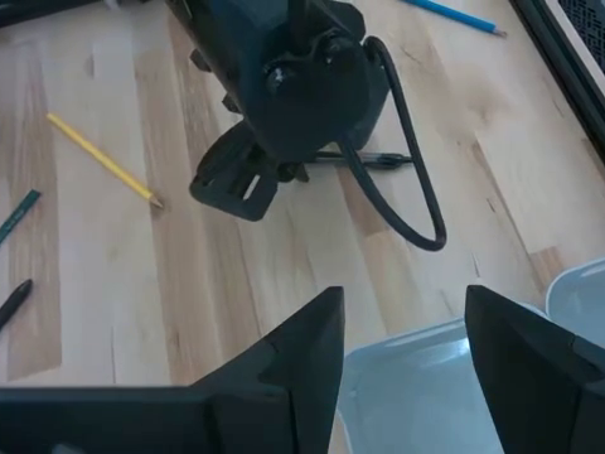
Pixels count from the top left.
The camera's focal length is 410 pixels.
- which way to slide the black pen at column 18, row 296 so it lines up with the gripper, left or right in the photo?
- Right
- On the screen, to get to the black pen at column 18, row 296, which vertical direction does the yellow pencil at column 102, row 158 need to take?
- Down
- If the robot's other arm moved the yellow pencil at column 102, row 158 into line with this gripper, toward which side of the image would it move it?
- Right
- Suppose the gripper extends 50cm forward. Do the fingertips end up beyond the point level with the yellow pencil at column 102, row 158? True or false?
- True
